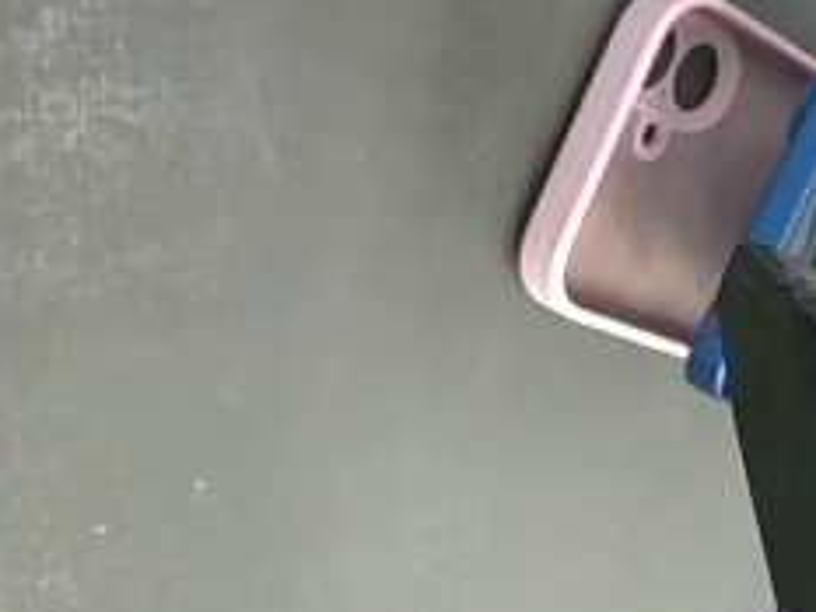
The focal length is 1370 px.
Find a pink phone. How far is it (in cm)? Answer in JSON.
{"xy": [677, 138], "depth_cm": 31.5}
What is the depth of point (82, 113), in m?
0.229
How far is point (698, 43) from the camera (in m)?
0.307
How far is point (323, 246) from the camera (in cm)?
26.6
